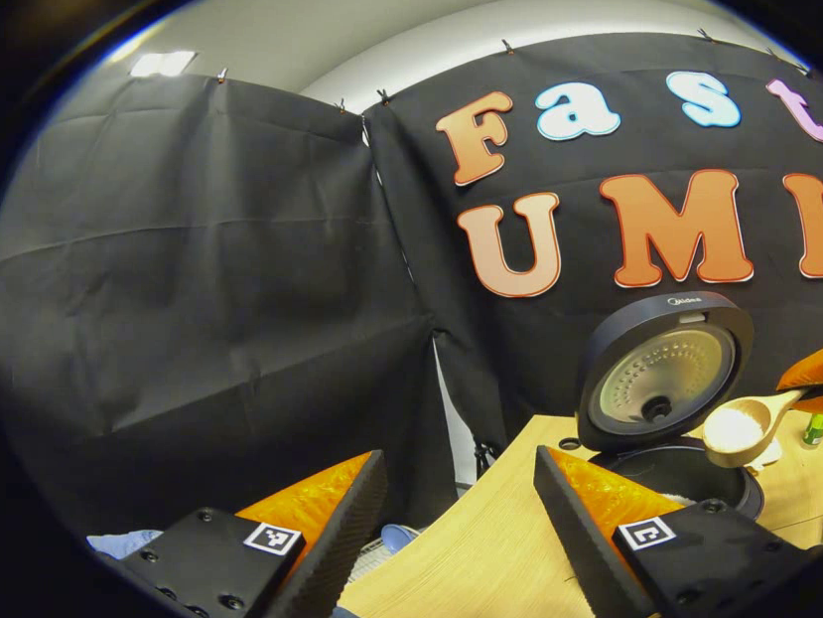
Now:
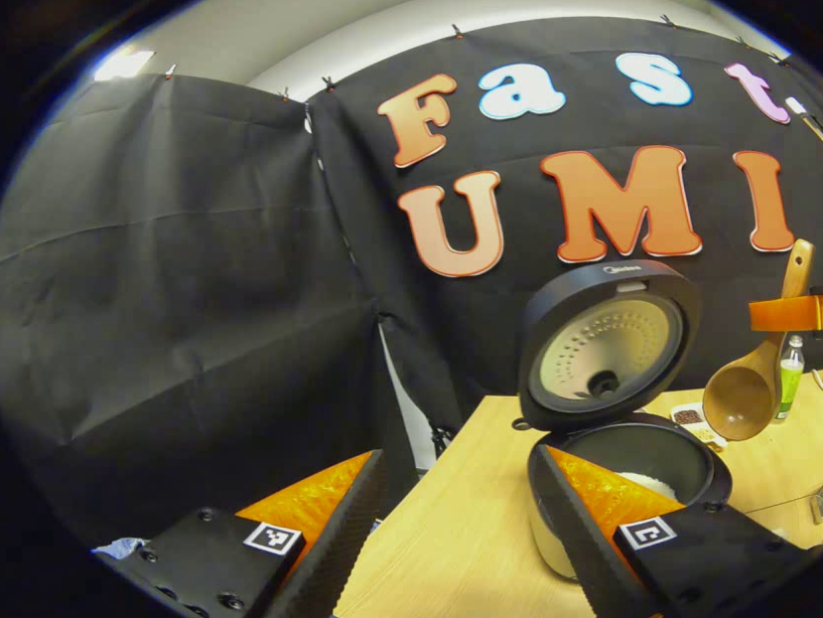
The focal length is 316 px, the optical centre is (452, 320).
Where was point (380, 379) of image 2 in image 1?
[431, 393]
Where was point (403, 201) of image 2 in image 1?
[462, 219]
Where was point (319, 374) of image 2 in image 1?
[372, 384]
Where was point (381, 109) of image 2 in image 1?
[439, 126]
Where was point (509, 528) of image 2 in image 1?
[549, 544]
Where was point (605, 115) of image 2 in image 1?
[659, 137]
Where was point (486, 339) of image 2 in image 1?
[540, 359]
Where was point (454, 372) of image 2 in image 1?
[502, 389]
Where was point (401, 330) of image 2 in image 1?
[455, 346]
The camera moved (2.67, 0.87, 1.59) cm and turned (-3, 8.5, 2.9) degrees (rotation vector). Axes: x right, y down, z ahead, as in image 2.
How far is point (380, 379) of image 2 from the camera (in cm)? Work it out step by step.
Match in image 1: (431, 393)
Lens distortion: too large to triangulate
Estimated depth ≈ 107.2 cm
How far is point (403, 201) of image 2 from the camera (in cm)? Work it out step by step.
Match in image 1: (462, 219)
Lens distortion: too large to triangulate
Estimated depth ≈ 88.1 cm
